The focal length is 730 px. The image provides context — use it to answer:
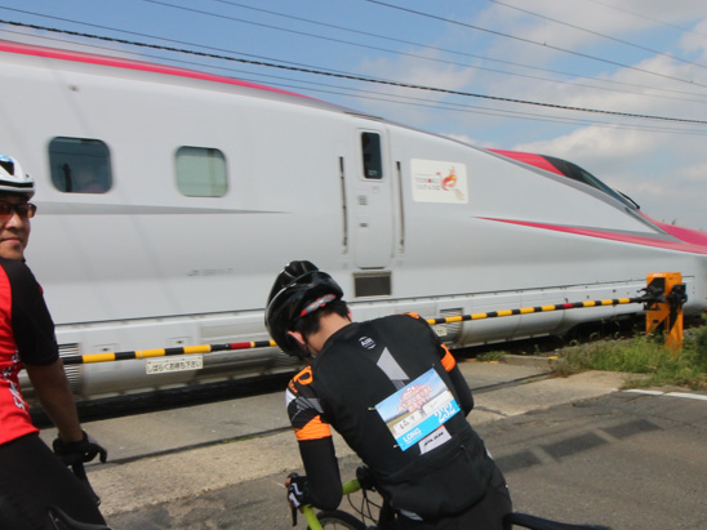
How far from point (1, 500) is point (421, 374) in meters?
1.15

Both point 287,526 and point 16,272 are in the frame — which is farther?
point 287,526

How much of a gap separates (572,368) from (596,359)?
48cm

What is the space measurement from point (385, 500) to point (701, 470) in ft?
12.8

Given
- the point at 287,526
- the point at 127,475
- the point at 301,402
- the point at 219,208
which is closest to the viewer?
the point at 301,402

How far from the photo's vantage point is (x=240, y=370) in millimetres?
8183

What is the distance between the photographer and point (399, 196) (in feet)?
30.4

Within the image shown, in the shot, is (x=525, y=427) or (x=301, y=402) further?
(x=525, y=427)

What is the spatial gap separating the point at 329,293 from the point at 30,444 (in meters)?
0.94

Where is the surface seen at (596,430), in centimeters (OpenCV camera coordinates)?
(214, 147, 630)

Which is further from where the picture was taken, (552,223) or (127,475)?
(552,223)

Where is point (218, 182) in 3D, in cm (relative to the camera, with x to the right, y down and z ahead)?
(-141, -83, 786)

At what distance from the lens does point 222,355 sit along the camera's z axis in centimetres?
777

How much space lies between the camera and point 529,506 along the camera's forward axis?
4551 millimetres

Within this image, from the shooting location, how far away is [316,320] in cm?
220

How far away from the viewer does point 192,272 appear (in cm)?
767

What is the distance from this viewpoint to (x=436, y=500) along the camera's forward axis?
1.93 metres

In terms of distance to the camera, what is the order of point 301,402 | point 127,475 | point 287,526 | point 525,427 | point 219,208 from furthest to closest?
point 219,208, point 525,427, point 127,475, point 287,526, point 301,402

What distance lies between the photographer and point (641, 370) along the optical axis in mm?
8844

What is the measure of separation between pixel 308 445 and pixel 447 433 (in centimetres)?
39

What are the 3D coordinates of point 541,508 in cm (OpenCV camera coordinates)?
(120, 156, 450)

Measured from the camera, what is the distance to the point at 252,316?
8.04 metres

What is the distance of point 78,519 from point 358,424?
32.6 inches
